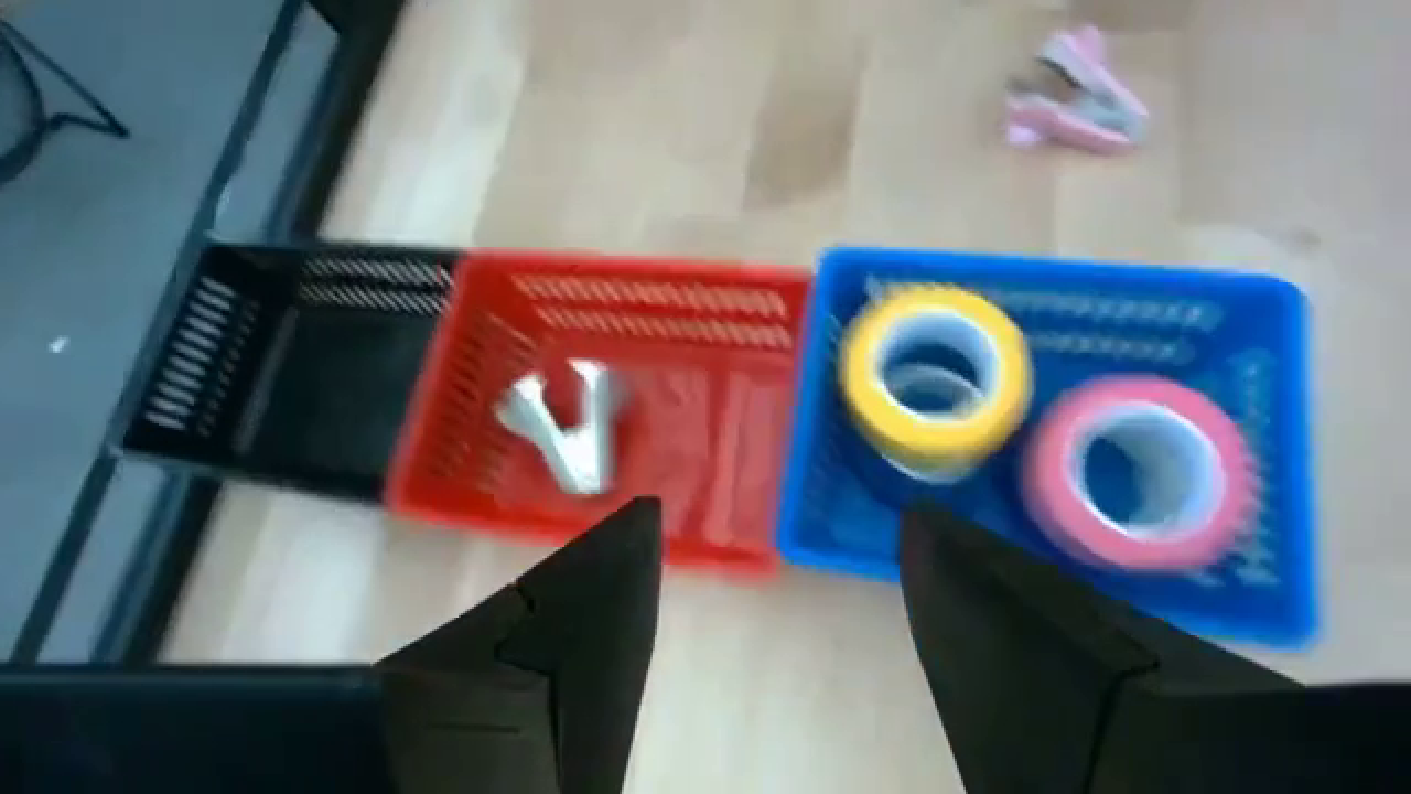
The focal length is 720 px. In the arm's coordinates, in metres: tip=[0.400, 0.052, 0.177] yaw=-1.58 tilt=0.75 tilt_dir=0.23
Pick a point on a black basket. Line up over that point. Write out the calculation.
Black basket: pixel (272, 395)
Spot straight below the gripper: (839, 625)
Offset right in the picture ≈ -0.284 m
Offset up in the picture ≈ 0.117 m
Picture right, in the arm's axes = (cos(yaw), sin(yaw)) = (cos(-1.58), sin(-1.58)) = (-0.009, -1.000)
Picture up, in the arm's axes = (-sin(yaw), cos(yaw)) = (1.000, -0.009)
Move = offset right · picture right + offset up · picture up = -0.284 · (-0.009, -1.000) + 0.117 · (1.000, -0.009) = (0.120, 0.283) m
New position = tip + move = (0.400, 0.052) + (0.120, 0.283) = (0.520, 0.335) m
Distance to move = √(0.120² + 0.283²) = 0.307 m
Lined up to begin with (within 0.02 m)? 0.307 ≥ 0.02, so no
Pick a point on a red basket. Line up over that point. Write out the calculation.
Red basket: pixel (693, 323)
Spot straight below the gripper: (839, 625)
Offset right in the picture ≈ -0.053 m
Offset up in the picture ≈ 0.125 m
Picture right, in the arm's axes = (cos(yaw), sin(yaw)) = (cos(-1.58), sin(-1.58)) = (-0.009, -1.000)
Picture up, in the arm's axes = (-sin(yaw), cos(yaw)) = (1.000, -0.009)
Move = offset right · picture right + offset up · picture up = -0.053 · (-0.009, -1.000) + 0.125 · (1.000, -0.009) = (0.125, 0.052) m
New position = tip + move = (0.400, 0.052) + (0.125, 0.052) = (0.525, 0.104) m
Distance to move = √(0.125² + 0.052²) = 0.135 m
Lined up to begin with (within 0.02 m)? 0.135 ≥ 0.02, so no
